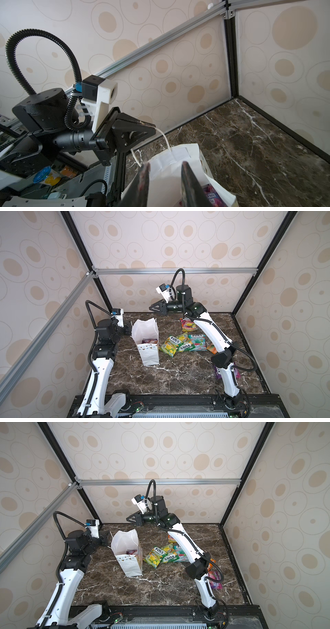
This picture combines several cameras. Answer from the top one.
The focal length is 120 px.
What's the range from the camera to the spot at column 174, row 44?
496 mm
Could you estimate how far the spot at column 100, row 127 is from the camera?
215 mm
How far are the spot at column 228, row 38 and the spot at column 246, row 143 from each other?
421 mm
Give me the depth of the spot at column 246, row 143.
460 mm
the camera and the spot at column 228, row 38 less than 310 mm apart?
no
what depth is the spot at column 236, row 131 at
513 mm
